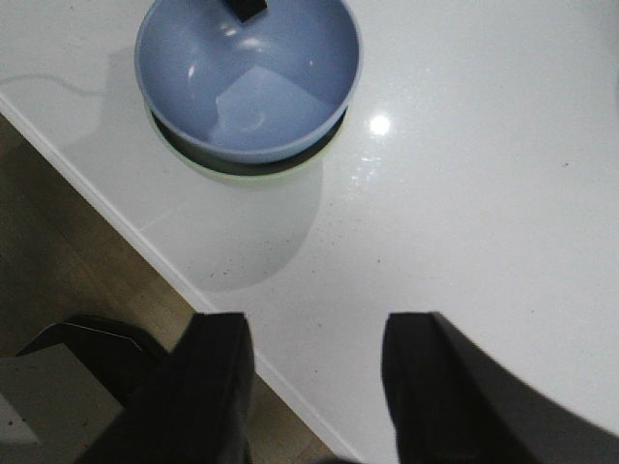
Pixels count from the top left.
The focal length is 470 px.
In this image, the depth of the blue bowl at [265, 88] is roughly 13.6 inches.
